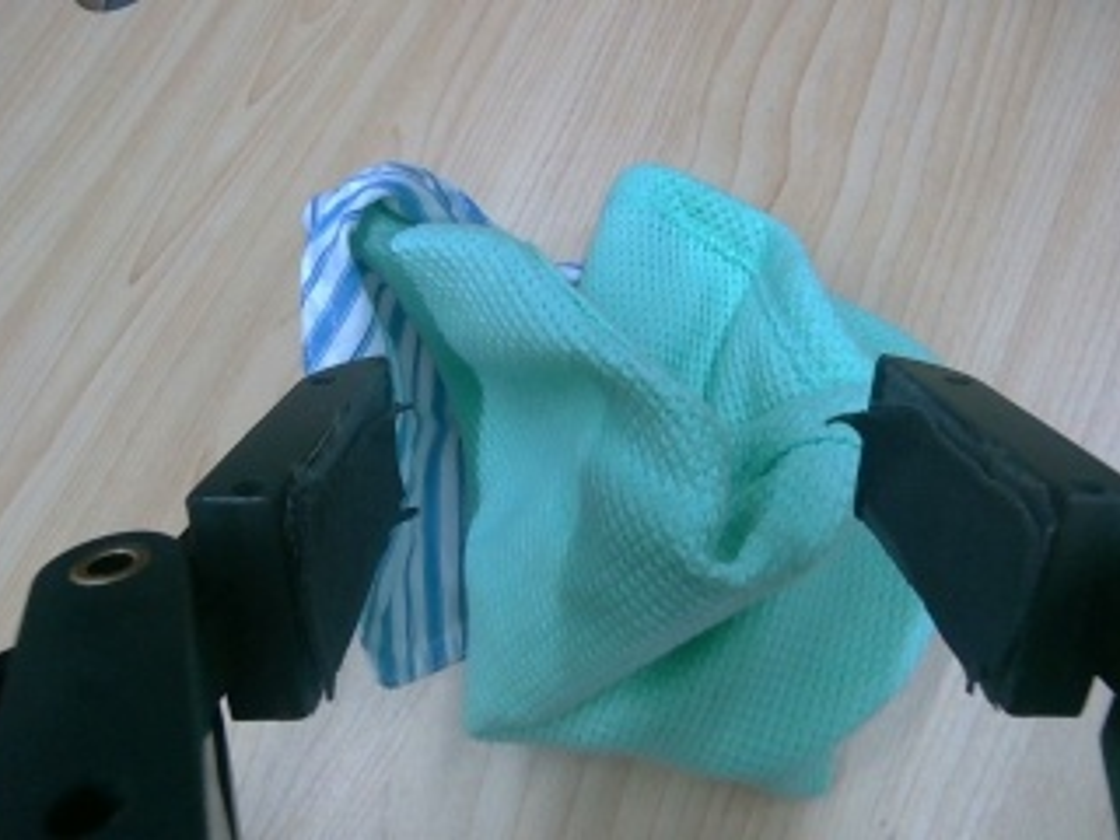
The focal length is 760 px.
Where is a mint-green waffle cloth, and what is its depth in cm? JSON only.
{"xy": [698, 621], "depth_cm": 12.3}
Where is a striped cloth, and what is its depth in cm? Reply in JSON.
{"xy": [414, 568], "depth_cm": 16.5}
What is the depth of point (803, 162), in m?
0.214
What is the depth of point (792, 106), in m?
0.221
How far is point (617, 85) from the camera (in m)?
0.237
